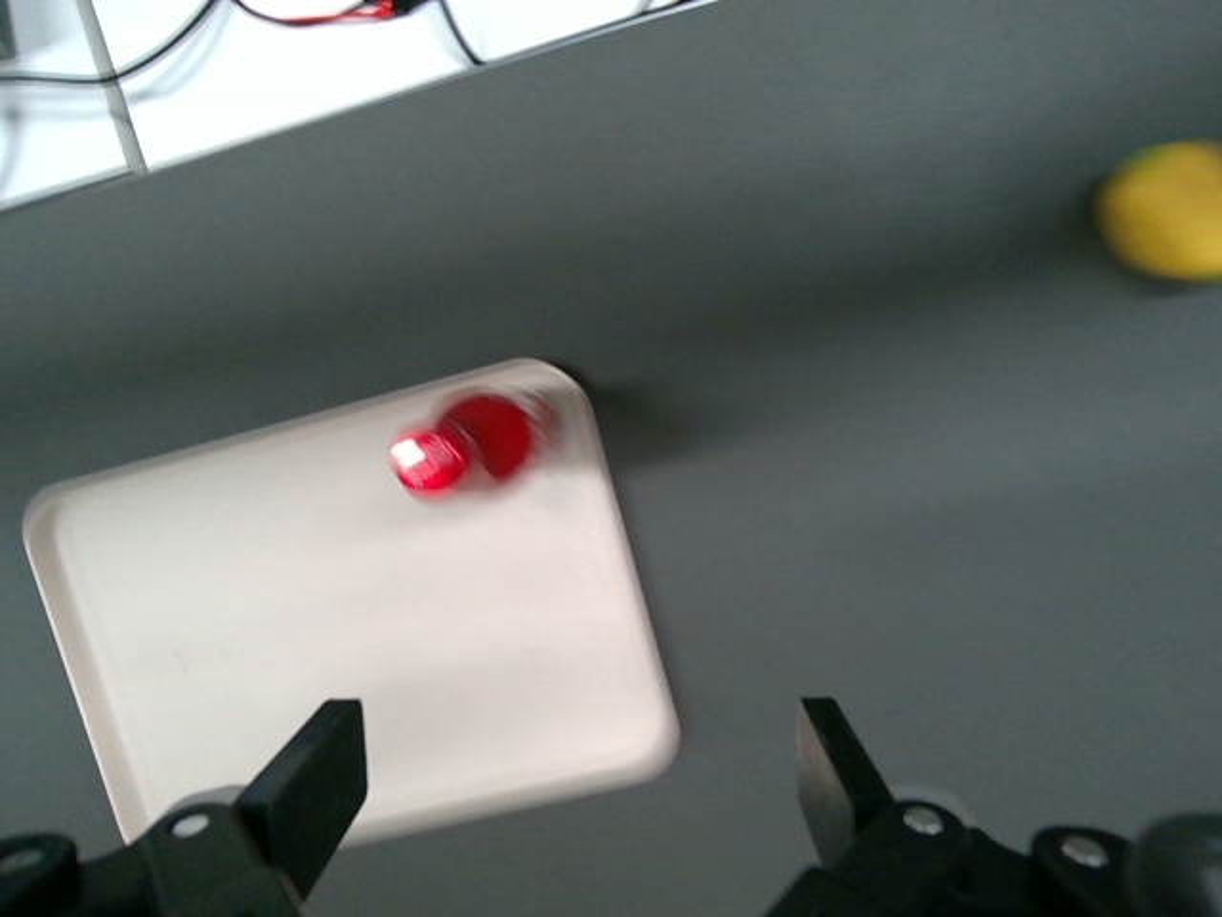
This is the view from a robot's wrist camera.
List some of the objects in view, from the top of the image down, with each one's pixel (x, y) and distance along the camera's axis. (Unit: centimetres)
- yellow lemon: [1159, 213]; 37.6 cm
- red bottle: [484, 438]; 31.1 cm
- white tray: [499, 650]; 46.1 cm

